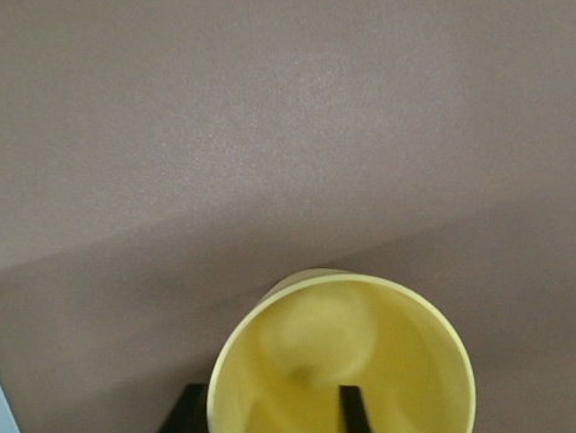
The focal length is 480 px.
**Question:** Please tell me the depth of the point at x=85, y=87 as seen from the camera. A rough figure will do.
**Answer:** It's about 20 centimetres away.

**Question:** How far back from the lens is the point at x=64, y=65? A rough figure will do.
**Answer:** The depth is 20 centimetres.

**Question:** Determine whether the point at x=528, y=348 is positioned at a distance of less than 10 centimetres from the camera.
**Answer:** no

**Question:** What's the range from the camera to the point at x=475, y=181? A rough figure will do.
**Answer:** It's about 21 centimetres away.

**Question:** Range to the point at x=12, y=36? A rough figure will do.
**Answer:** About 20 centimetres from the camera.

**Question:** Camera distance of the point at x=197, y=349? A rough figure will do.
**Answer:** 21 centimetres, roughly.

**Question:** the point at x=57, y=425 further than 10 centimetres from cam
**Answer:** yes

